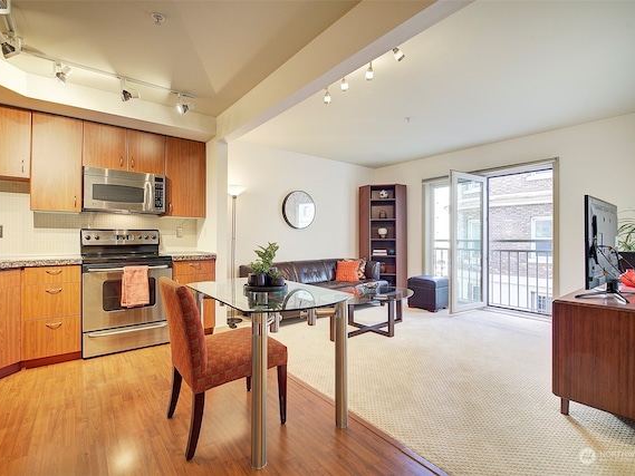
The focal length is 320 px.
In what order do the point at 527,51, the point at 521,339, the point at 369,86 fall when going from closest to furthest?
the point at 527,51
the point at 369,86
the point at 521,339

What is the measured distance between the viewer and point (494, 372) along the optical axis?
9.01ft

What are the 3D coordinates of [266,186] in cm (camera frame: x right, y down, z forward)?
(-81, -80, 491)

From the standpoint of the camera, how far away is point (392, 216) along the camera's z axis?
601 centimetres

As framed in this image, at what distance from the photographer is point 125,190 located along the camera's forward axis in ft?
10.7

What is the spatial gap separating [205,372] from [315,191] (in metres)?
4.28

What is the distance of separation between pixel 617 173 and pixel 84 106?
5768 mm

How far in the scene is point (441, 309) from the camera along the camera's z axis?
16.5ft

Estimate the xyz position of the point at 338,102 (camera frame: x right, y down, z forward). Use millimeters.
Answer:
(218, -1441, 3365)

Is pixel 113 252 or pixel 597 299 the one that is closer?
pixel 597 299

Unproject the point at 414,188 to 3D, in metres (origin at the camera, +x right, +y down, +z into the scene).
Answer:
(1.77, -0.90, 5.91)

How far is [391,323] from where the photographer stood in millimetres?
3549

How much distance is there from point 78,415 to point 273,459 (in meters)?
1.36

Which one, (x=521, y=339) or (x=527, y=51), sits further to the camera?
(x=521, y=339)

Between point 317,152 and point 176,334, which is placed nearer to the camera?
point 176,334

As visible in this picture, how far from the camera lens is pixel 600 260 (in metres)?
2.23

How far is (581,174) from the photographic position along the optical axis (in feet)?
13.6

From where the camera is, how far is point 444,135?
4.53 metres

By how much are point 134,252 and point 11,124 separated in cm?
155

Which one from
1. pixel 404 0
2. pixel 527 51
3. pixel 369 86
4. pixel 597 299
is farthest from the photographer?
pixel 369 86

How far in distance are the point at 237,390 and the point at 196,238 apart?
7.58 feet

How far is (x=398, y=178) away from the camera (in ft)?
20.2

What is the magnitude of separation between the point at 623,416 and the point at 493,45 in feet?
8.40
